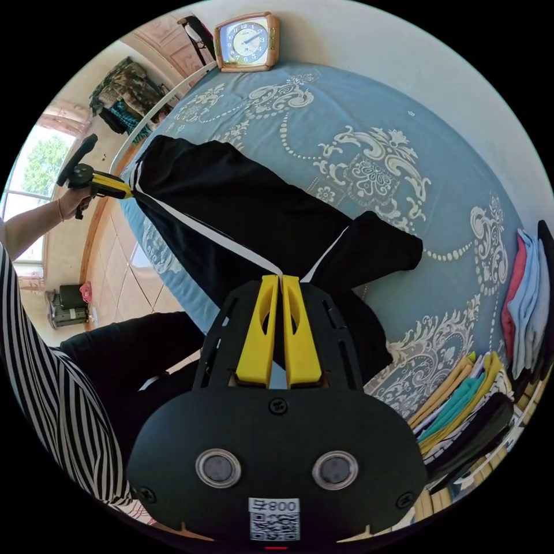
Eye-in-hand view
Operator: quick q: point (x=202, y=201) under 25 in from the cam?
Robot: Yes
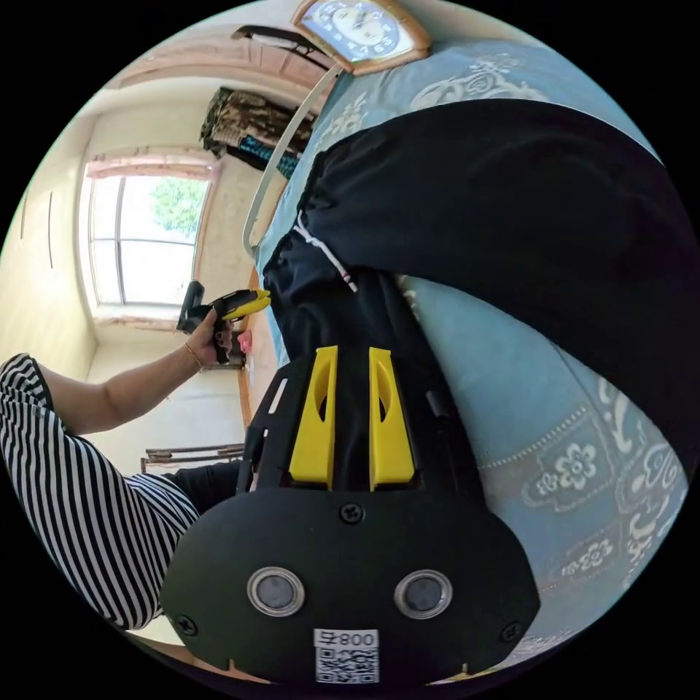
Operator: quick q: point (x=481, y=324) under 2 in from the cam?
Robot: No
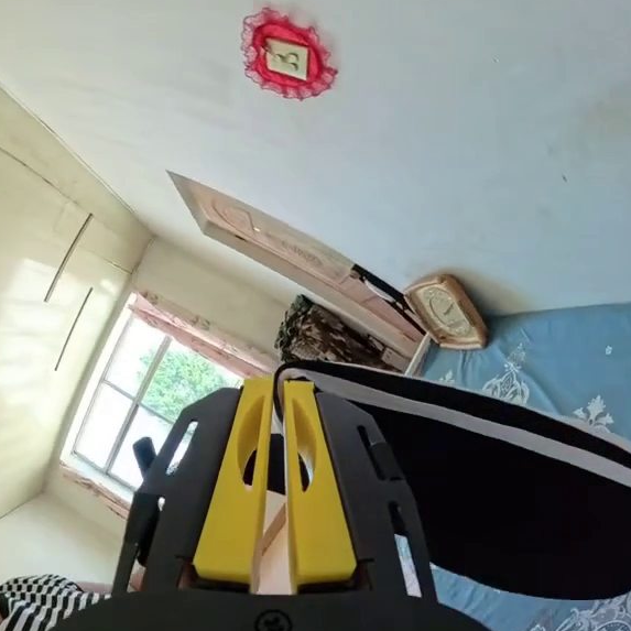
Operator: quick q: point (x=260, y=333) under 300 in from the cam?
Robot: Yes
